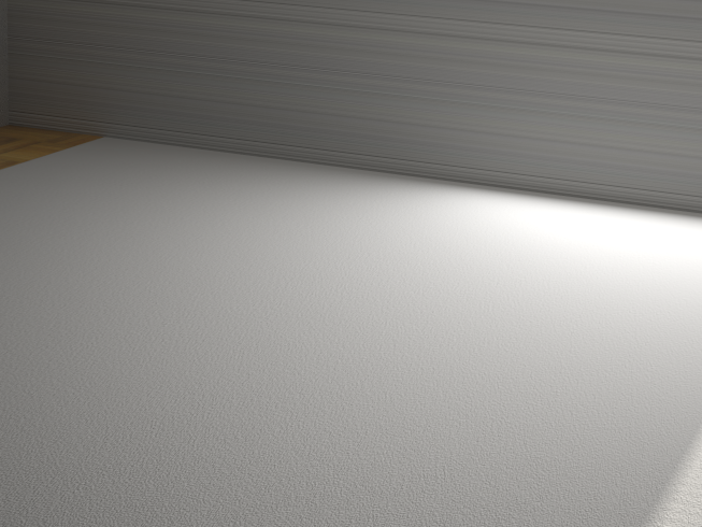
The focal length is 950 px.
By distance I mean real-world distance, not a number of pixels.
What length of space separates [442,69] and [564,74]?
2.35 ft

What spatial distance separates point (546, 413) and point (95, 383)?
4.50 ft

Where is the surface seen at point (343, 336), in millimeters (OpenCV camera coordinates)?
(-24, 251, 3430)

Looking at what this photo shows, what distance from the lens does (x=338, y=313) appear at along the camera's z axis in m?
3.62

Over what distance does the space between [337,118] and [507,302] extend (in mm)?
2316

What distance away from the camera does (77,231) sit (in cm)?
439

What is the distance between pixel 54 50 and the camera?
6209 mm

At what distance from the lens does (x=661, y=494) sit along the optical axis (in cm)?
255

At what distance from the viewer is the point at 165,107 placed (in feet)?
20.0

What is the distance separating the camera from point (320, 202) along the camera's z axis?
16.6 ft

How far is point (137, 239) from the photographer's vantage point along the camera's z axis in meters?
4.33

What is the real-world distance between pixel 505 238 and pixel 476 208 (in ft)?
1.74

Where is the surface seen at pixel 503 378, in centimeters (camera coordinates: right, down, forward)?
(50, 37, 317)

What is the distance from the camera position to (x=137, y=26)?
5.98 meters

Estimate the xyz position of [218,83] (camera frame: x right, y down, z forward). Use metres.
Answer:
(-0.83, -1.12, 5.92)

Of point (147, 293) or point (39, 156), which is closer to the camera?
point (147, 293)

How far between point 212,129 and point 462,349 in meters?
3.16

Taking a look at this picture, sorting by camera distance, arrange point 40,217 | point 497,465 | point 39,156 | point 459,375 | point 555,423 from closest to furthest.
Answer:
point 497,465 < point 555,423 < point 459,375 < point 40,217 < point 39,156

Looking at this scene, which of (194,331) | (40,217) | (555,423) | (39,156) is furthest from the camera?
(39,156)

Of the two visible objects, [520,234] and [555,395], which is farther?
[520,234]

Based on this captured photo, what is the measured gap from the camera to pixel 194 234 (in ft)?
14.5

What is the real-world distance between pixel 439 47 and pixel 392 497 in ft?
11.4

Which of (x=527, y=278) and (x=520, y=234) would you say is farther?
(x=520, y=234)
